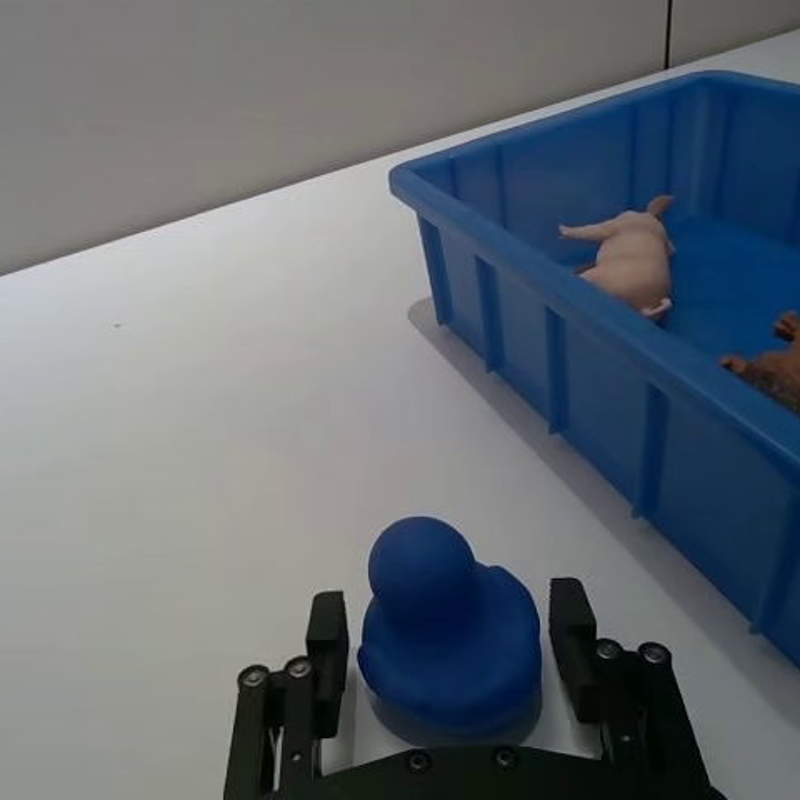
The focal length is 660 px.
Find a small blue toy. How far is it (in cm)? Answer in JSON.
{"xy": [445, 642], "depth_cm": 15.0}
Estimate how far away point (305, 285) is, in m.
0.355
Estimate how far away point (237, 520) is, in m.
0.237
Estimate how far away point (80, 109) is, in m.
0.410
